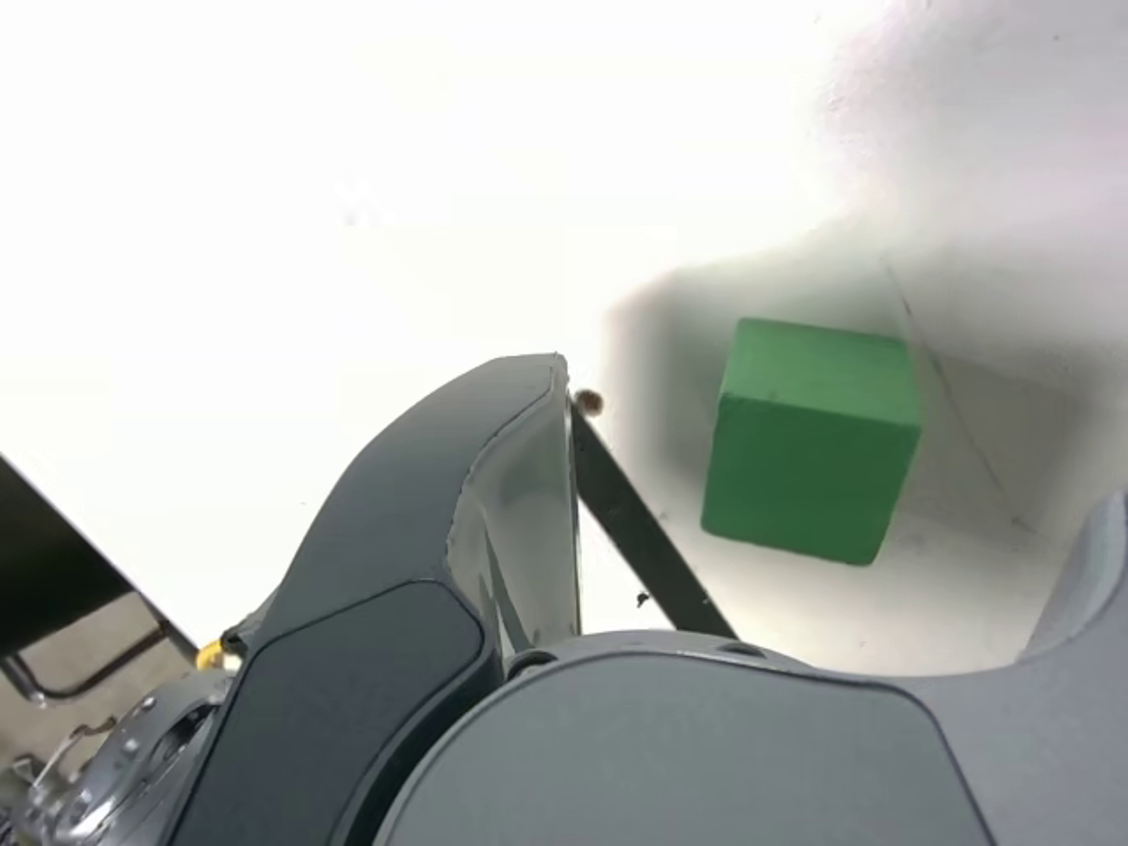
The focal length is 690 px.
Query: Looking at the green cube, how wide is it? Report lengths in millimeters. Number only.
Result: 39
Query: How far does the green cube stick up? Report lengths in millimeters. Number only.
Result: 40
